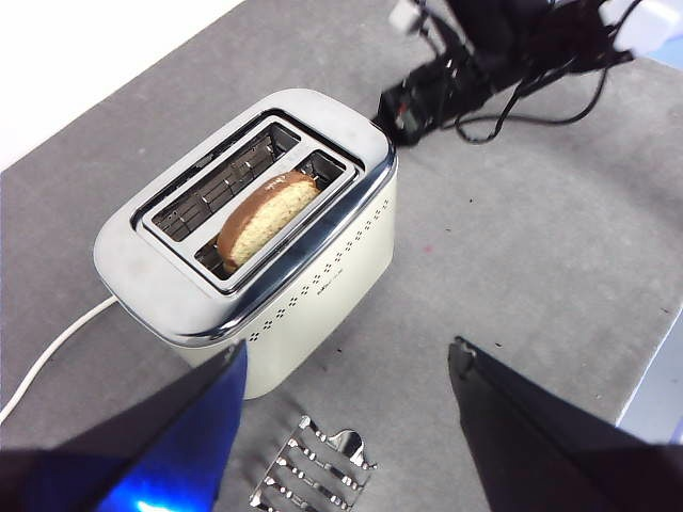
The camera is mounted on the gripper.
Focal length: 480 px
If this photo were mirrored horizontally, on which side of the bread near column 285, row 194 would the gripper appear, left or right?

left

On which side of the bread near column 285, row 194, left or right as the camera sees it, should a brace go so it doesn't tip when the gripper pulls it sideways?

right

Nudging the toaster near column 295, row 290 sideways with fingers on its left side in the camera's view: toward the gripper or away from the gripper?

toward the gripper

